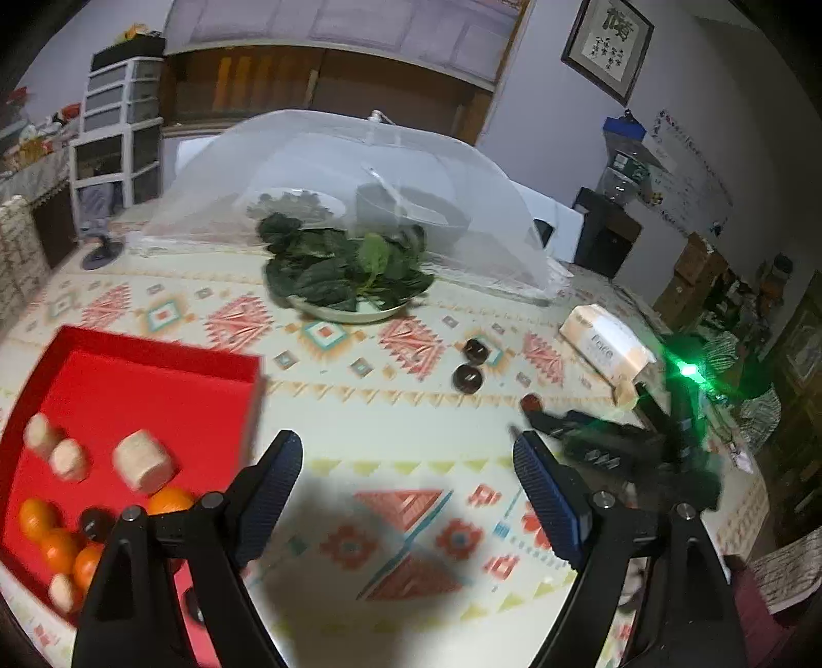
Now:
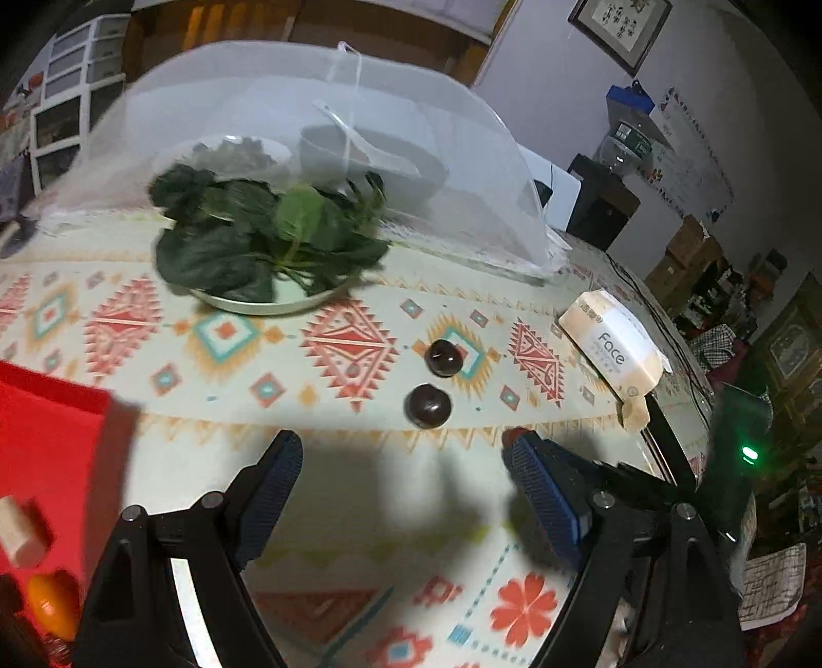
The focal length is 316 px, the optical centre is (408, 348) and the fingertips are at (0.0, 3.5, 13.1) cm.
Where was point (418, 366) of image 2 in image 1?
[458, 357]
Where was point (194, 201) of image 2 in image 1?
[294, 241]
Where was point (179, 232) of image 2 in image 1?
[277, 263]
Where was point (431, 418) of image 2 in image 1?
[470, 384]
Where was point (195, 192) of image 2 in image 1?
[295, 235]
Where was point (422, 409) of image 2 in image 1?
[464, 379]
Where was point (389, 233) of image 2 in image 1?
[428, 269]
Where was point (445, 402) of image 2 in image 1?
[479, 375]
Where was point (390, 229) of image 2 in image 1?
[429, 267]
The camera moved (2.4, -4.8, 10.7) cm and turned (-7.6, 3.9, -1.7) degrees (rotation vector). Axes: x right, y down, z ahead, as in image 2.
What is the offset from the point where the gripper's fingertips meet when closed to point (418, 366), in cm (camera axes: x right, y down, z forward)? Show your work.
Match in image 1: (458, 357)
Lens distortion: small
Corrected for the turn = (458, 357) rotated by (7.6, -3.9, 1.7) degrees = (437, 316)
Disparity in y = 316 - 366 = -50 px
Pixels from centre = 316 - 348 = -32 px
Depth = (focal length · move down - pixels from centre · move ahead) / disparity = (316 · (-4.8) - (-32) · 10.7) / (-50) = (-1516.8 - (-342.4)) / (-50) = -1174.4 / (-50) = 23.5 cm
Right of the camera = (x - centre x) · depth / focal length = (418 - 408) · 23.5 / 316 = 0.7 cm
Down from the camera = (y - centre y) · depth / focal length = (366 - 348) · 23.5 / 316 = 1.3 cm
From the fingertips = (right, down, depth) - fingertips = (0.7, 1.3, 23.5) - (0.0, 3.5, 13.1) = (0.7, -2.2, 10.4) cm
Between the fingers? no
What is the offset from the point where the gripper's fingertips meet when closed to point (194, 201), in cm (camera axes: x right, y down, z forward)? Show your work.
Match in image 1: (294, 241)
Lens distortion: too large to triangulate
Estimated depth ≈ 18.7 cm
Right of the camera ≈ -16.9 cm
Down from the camera ≈ -11.6 cm
From the fingertips = (right, down, depth) - fingertips = (-16.9, -11.6, 18.7) - (0.0, 3.5, 13.1) = (-16.9, -15.1, 5.6) cm
Between the fingers? no
